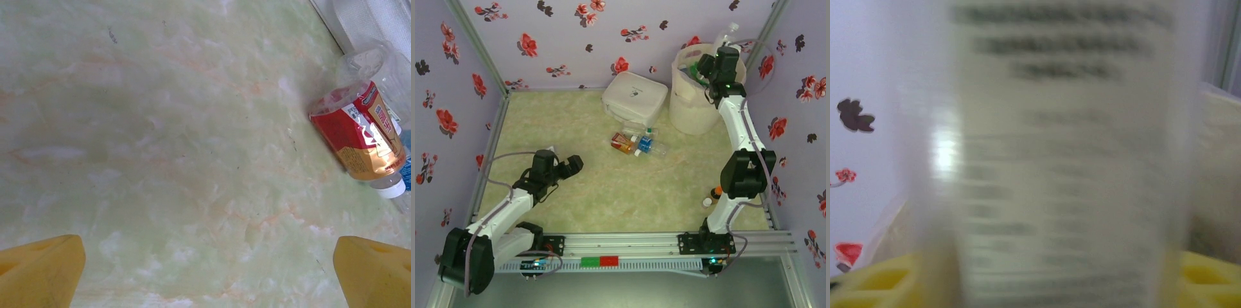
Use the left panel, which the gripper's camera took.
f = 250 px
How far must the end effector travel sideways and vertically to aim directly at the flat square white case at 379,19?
Right: 19.2 cm / up: 6.7 cm.
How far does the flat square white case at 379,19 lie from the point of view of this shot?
Approx. 28.4 cm.
